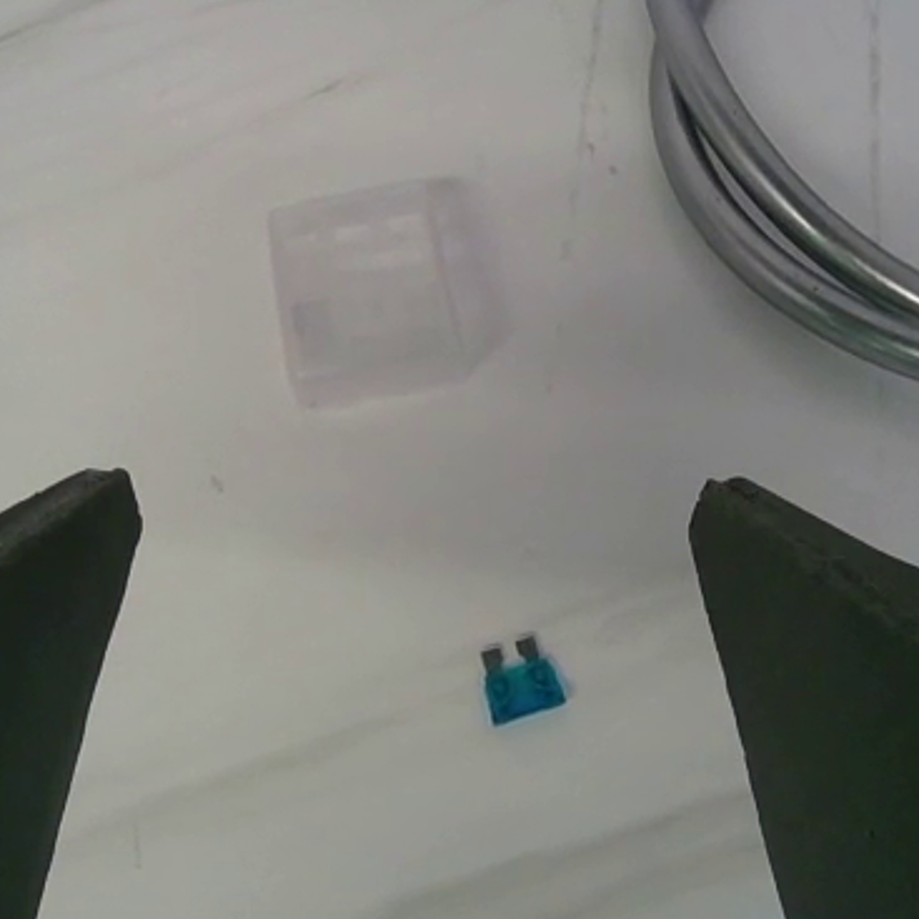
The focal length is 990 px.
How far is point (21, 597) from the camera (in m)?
0.109
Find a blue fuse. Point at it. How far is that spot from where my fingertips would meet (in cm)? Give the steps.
Where the fingertips would meet: at (395, 496), depth ≈ 14.9 cm
Blue fuse: at (522, 689), depth ≈ 24.8 cm
Forward = object depth − fingertip depth = 24.8 − 14.9 = 9.9 cm
Right of the fingertips ≈ 2.8 cm
Down from the fingertips ≈ 6.1 cm
Distance = √(forward² + right² + down²) = √(9.9² + 2.8² + 6.1²) = 12.0 cm
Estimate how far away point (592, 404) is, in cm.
27.9
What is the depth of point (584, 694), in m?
0.248
